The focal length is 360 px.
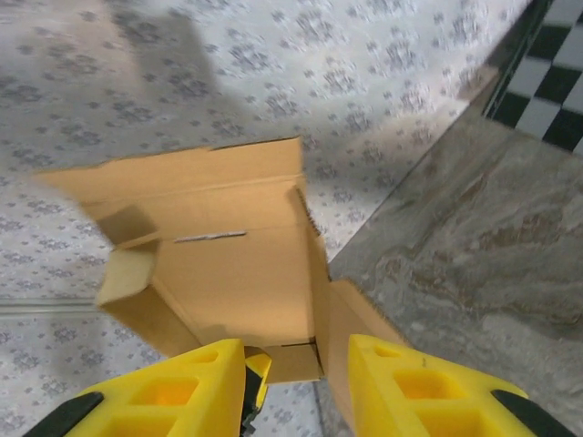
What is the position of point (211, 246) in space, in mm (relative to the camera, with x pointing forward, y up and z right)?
(287, -22, -65)

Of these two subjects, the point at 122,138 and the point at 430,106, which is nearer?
the point at 122,138

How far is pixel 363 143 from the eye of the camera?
1.964ft

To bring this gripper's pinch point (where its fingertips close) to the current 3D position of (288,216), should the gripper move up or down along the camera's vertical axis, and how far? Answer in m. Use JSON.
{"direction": "up", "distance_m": 0.037}

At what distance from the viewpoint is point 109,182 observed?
0.706 ft

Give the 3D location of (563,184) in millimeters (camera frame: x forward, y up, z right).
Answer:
(426, 42, 328)

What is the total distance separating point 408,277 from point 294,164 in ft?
1.685

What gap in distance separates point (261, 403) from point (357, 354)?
43.4cm

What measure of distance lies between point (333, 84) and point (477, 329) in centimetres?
41.1

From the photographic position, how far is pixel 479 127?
54.2cm

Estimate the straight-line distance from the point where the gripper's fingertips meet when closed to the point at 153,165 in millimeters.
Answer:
155

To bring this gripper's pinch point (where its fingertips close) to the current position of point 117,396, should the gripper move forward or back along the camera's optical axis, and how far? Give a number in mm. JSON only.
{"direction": "back", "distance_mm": 29}

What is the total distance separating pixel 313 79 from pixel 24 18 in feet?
1.080

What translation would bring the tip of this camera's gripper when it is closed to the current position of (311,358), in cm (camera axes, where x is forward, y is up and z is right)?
(38.3, -15.2, 2.4)

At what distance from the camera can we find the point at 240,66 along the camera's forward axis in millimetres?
450

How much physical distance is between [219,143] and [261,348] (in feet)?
1.010

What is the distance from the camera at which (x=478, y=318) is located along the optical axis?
1.700ft

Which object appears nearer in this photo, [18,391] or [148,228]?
[148,228]

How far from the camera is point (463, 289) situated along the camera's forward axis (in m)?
0.547

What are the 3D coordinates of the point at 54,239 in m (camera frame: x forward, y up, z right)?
(0.668, -0.040, -0.452)

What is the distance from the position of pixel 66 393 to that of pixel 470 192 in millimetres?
908

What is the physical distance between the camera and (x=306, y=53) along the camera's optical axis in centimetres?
45.0

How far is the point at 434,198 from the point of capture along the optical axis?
2.016 ft

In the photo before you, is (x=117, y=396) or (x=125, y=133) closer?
(x=117, y=396)

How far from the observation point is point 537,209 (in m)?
0.452

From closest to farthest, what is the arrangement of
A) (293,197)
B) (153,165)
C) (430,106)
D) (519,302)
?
(153,165)
(293,197)
(519,302)
(430,106)

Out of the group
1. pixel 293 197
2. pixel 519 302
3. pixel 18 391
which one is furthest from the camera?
pixel 18 391
